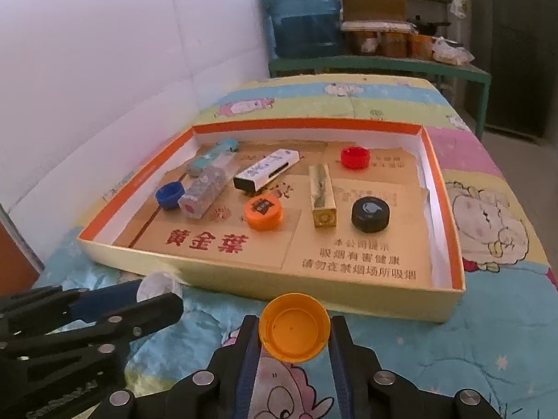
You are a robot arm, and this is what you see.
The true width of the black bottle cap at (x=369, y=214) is 1.1 inches.
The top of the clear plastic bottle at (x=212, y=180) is 1.1 inches above the table.
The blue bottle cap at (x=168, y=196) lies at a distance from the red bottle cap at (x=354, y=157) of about 7.5 inches.
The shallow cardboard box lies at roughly 5.4 inches from the camera.
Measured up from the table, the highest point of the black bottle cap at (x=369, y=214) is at 0.6 inches.
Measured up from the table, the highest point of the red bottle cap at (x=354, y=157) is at 0.6 inches.
